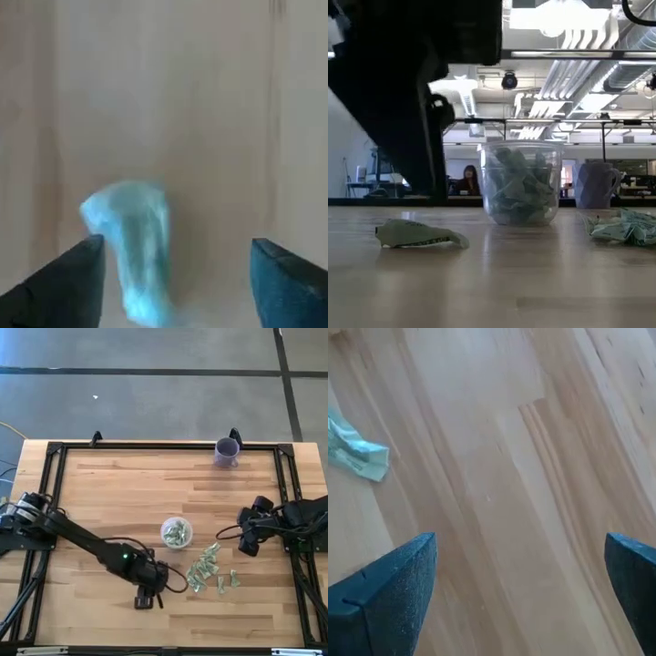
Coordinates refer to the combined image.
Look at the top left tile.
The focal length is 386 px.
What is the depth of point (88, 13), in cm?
13.2
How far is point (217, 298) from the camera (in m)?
0.140
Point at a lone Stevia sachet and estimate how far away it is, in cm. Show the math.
Location: (135, 254)
Edge pixels: (113, 183), (176, 321)
Apparent size = sqrt((176 - 113)**2 + (321 - 183)**2) = 152 px
Actual size ~ 5.4 cm
Depth = focal length * actual size / apparent size = 386 * 5.4 / 152 = 13.7 cm
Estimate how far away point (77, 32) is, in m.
0.132
